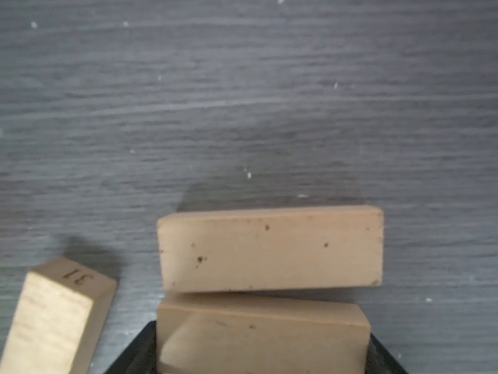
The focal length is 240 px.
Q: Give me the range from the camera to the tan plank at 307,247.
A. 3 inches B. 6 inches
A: A
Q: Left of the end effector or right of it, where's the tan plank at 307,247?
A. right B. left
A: A
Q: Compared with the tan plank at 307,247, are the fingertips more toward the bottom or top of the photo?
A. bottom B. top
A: A
